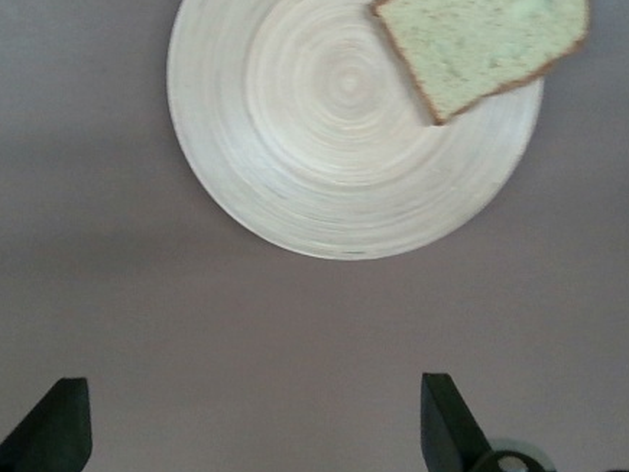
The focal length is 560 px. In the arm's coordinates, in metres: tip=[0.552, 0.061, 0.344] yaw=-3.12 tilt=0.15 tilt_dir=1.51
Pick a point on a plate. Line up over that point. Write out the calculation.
Plate: at (307, 132)
Going straight down, the gripper lands at: (286, 152)
Gap right in the image ≈ 0.018 m
Gap up in the image ≈ 0.017 m
Image right, in the arm's axes = (cos(yaw), sin(yaw)) = (cos(-3.12), sin(-3.12)) = (-1.000, -0.022)
Image up, in the arm's axes = (-sin(yaw), cos(yaw)) = (0.022, -1.000)
Move = gap right · image right + gap up · image up = 0.018 · (-1.000, -0.022) + 0.017 · (0.022, -1.000) = (-0.018, -0.017) m
New position = tip + move = (0.552, 0.061) + (-0.018, -0.017) = (0.534, 0.044) m
Length of the move = √((-0.018)² + (-0.017)²) = 0.025 m
Lined up to begin with (within 0.02 m)? 0.025 ≥ 0.02, so no
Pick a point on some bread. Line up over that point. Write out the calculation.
Bread: at (489, 19)
Going straight down, the gripper lands at: (286, 152)
Gap right in the image ≈ 0.159 m
Gap up in the image ≈ 0.109 m
Image right, in the arm's axes = (cos(yaw), sin(yaw)) = (cos(-3.12), sin(-3.12)) = (-1.000, -0.022)
Image up, in the arm's axes = (-sin(yaw), cos(yaw)) = (0.022, -1.000)
Move = gap right · image right + gap up · image up = 0.159 · (-1.000, -0.022) + 0.109 · (0.022, -1.000) = (-0.157, -0.112) m
New position = tip + move = (0.552, 0.061) + (-0.157, -0.112) = (0.395, -0.051) m
Length of the move = √((-0.157)² + (-0.112)²) = 0.193 m
Lined up to begin with (within 0.02 m)? 0.193 ≥ 0.02, so no
